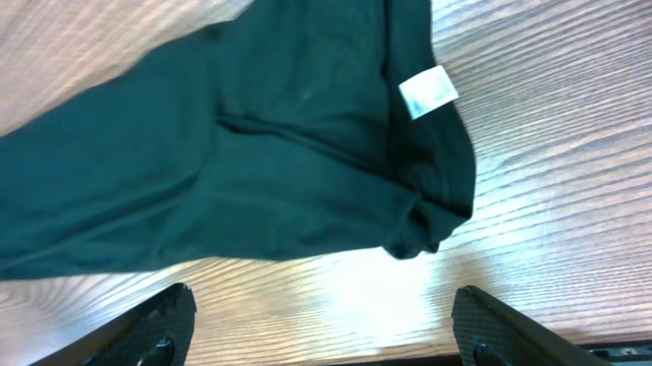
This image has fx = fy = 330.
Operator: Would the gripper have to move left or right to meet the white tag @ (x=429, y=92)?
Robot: Right.
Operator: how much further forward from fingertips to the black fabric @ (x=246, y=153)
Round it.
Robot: About 17 cm.
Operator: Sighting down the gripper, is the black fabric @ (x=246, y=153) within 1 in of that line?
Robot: No.
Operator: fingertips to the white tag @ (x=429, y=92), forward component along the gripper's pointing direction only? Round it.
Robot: About 16 cm.
